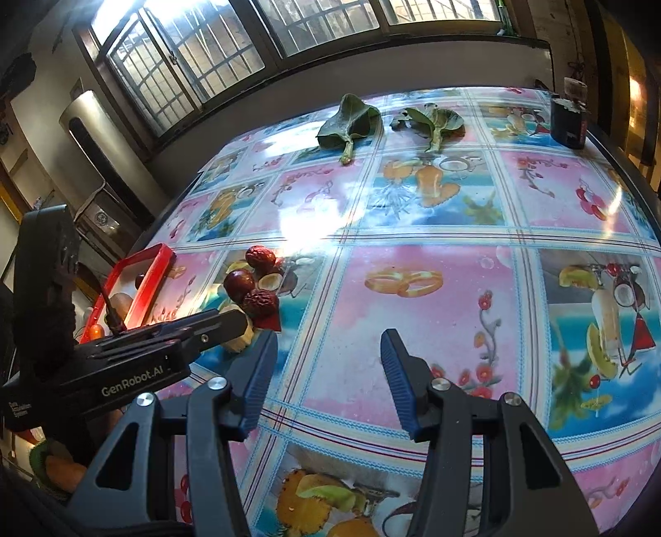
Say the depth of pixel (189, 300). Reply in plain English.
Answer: Seen from the camera, pixel (189, 300) lies at a depth of 24.1 centimeters.
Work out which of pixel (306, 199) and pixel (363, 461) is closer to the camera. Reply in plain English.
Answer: Comparing pixel (306, 199) with pixel (363, 461), the nearer to the camera is pixel (363, 461).
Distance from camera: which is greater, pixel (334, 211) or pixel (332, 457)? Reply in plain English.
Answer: Comparing pixel (332, 457) and pixel (334, 211), the more distant object is pixel (334, 211).
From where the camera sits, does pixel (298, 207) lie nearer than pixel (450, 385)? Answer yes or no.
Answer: no
